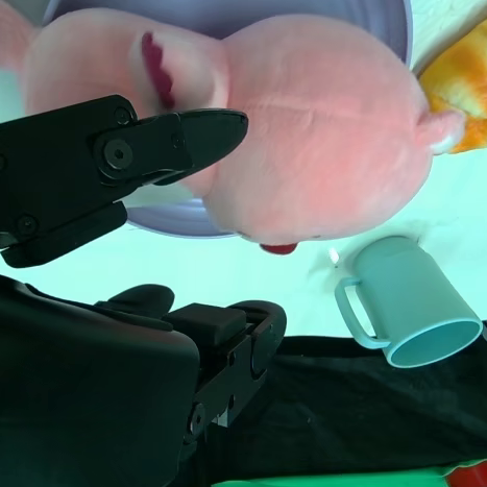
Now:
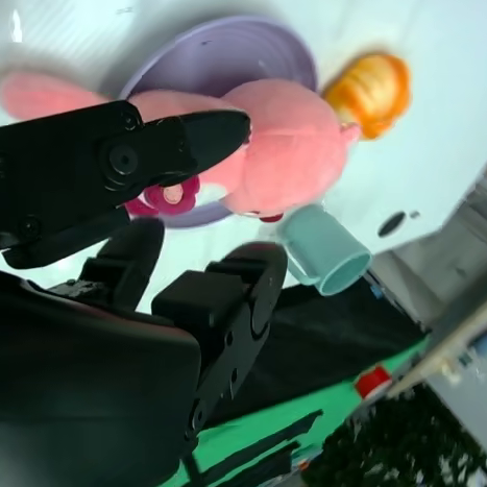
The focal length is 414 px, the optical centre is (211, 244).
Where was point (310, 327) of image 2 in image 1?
[398, 388]
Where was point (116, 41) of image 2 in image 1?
out of view
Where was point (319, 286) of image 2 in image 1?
[388, 353]
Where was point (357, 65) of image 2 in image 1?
out of view
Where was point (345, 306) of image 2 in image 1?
[453, 371]
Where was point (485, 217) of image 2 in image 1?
out of view
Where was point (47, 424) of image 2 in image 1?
on the gripper
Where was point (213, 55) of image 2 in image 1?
out of view
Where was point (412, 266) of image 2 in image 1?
out of view
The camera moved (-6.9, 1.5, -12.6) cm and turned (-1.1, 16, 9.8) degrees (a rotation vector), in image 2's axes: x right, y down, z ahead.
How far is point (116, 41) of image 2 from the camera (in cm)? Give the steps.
In image 1: out of view, so can't triangulate
Depth by eye ≈ 27.1 cm
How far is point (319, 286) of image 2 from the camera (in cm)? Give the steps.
In image 1: (388, 353)
Lens distortion: small
Without the rotation = (388, 353) rotated by (1.1, -16, -9.8) degrees = (277, 317)
Parallax in x = 277 - 319 = -42 px
Pixels from centre = 277 - 211 = 66 px
Depth = (focal length × move right - pixels from centre × move ahead) / parallax = (414 × (-6.9) - 66 × (-12.6)) / (-42) = (-2856.6 - (-831.6)) / (-42) = -2025 / (-42) = 48.2 cm
